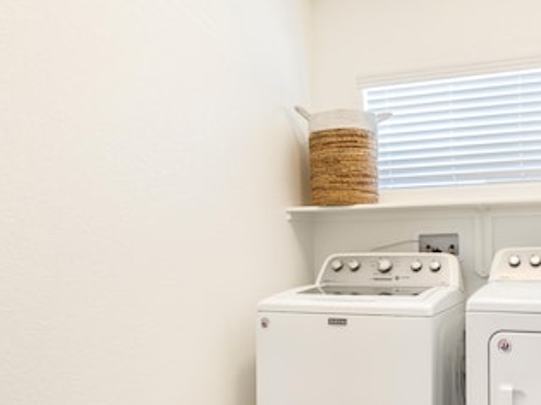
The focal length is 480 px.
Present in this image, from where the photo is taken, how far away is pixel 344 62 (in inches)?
99.4

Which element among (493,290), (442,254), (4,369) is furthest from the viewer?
(442,254)

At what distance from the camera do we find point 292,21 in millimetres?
2456

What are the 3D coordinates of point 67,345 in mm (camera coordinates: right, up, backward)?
(-495, -373, -1346)

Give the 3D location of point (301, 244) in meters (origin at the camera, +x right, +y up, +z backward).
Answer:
(0.17, -0.21, -2.40)

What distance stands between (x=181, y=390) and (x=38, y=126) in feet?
2.92

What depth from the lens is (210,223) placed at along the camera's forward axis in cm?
183

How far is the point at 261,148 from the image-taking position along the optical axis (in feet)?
7.04

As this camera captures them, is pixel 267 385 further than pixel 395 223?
No

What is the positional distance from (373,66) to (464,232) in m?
0.97

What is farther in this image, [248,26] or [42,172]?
[248,26]

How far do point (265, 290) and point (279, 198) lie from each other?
432 millimetres

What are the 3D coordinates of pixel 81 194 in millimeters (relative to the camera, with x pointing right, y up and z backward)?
(-475, 11, -1427)

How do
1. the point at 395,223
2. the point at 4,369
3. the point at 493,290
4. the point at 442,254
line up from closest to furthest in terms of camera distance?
the point at 4,369
the point at 493,290
the point at 442,254
the point at 395,223

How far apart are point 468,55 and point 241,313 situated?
5.13ft

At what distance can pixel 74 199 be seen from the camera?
1.41 metres

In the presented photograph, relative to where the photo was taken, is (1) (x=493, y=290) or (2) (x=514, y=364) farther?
(1) (x=493, y=290)

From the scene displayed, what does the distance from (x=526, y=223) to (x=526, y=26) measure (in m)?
0.90

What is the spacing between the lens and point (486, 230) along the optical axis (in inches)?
80.1

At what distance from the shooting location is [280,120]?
2295mm

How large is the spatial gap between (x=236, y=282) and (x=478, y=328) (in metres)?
0.95

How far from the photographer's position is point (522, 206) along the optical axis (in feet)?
6.41

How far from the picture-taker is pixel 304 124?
2501 millimetres
